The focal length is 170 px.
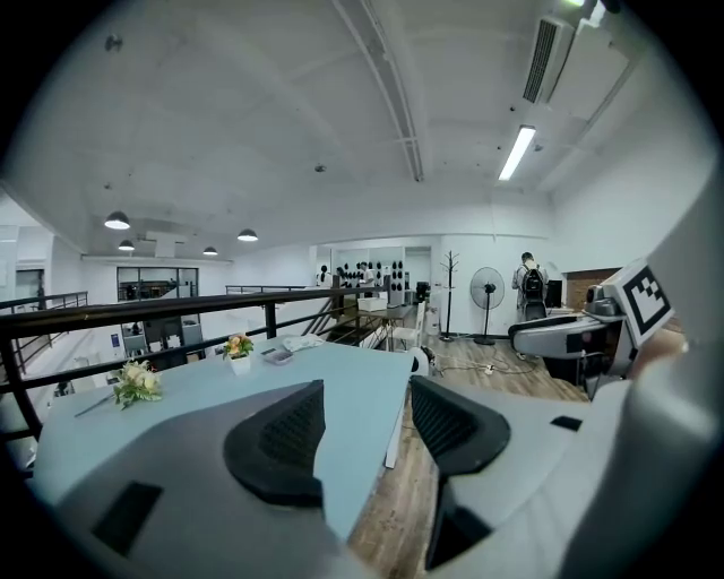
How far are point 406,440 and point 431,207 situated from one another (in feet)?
12.356

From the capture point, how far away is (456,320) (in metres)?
3.240

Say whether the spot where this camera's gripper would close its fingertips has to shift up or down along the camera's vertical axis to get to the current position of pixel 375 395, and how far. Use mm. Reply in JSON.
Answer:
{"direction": "down", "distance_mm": 250}

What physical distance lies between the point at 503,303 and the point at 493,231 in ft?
4.719

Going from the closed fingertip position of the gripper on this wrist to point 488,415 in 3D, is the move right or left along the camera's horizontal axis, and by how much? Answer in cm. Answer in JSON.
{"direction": "right", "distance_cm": 3.3}

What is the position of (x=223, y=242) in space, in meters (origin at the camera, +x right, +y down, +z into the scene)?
(-4.965, -1.796, 4.867)

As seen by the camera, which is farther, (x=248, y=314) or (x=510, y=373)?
(x=248, y=314)

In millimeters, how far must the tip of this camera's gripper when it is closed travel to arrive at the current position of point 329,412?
385

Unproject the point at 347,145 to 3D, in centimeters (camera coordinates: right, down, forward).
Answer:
(-29.8, -259.0, 242.1)

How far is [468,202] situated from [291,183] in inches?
157.30

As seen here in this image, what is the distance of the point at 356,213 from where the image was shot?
3.747m

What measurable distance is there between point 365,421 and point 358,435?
0.051 meters

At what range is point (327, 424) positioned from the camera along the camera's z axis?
34.0 centimetres

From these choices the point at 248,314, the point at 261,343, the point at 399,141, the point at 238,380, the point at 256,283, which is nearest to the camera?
the point at 238,380

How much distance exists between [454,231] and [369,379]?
344.8 centimetres

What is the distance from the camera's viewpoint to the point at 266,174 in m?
2.958

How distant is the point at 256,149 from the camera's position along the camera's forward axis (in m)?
2.166

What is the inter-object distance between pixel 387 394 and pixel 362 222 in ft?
12.451

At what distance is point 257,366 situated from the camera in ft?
1.902

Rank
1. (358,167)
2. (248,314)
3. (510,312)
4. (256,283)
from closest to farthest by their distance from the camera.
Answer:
1. (510,312)
2. (358,167)
3. (248,314)
4. (256,283)

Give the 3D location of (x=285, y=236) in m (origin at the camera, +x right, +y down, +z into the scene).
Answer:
(-2.236, -1.602, 4.441)

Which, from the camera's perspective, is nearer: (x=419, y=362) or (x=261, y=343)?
(x=261, y=343)

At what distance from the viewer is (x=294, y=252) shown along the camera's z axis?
4.778 meters

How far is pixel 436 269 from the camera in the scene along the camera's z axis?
4.421 meters

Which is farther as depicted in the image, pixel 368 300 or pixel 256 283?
pixel 256 283

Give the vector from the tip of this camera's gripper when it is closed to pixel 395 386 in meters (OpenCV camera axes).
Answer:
(0.091, 0.250, 0.405)

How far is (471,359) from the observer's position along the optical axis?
226.0 centimetres
